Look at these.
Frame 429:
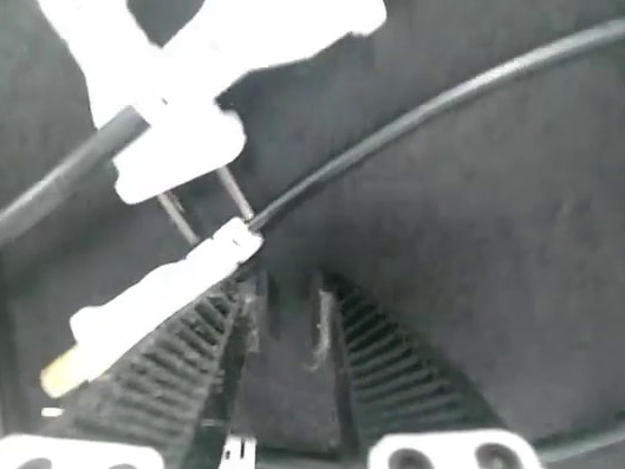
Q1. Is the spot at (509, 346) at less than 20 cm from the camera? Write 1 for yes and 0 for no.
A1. 1

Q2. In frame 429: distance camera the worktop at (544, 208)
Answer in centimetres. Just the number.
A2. 11.1

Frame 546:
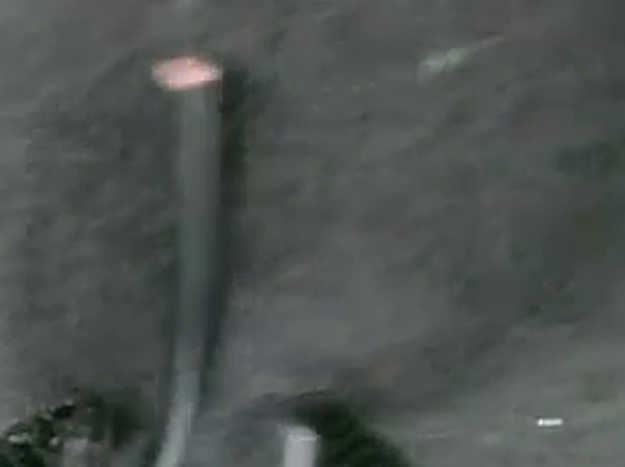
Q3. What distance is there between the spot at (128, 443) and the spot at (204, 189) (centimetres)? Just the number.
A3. 3.8

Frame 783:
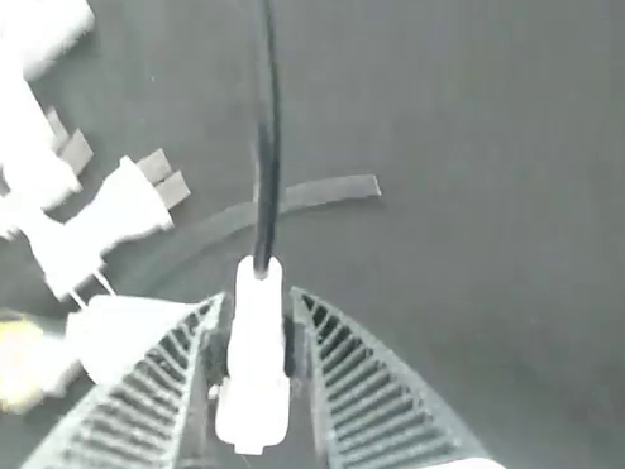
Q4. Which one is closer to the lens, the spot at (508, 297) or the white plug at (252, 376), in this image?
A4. white plug at (252, 376)

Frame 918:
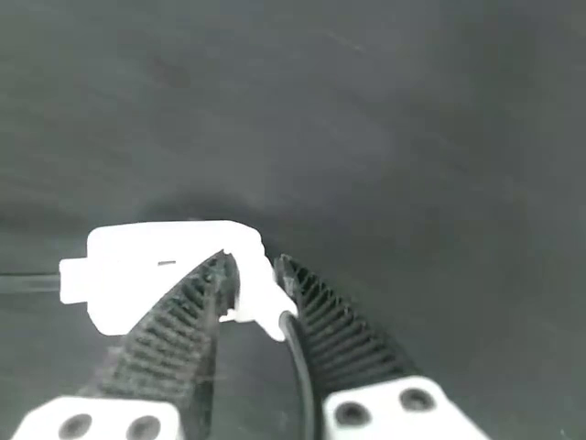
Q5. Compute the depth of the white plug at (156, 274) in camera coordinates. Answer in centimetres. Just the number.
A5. 13.2

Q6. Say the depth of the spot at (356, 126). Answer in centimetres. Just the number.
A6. 14.3

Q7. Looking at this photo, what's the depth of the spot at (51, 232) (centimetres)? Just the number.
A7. 13.0

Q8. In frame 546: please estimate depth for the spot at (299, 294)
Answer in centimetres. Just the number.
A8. 10.6

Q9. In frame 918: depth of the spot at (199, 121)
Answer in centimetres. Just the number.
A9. 13.3

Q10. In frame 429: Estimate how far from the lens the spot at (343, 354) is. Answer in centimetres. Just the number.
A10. 10.1

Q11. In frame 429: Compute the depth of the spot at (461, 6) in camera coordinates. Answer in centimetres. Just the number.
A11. 9.3

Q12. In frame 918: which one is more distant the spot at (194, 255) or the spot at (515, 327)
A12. spot at (515, 327)

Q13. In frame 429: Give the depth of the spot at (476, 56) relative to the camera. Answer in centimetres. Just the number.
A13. 9.7

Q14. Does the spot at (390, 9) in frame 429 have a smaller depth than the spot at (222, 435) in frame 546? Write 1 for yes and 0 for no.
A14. 1

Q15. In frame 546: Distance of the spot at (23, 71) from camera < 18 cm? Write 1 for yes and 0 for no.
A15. 1

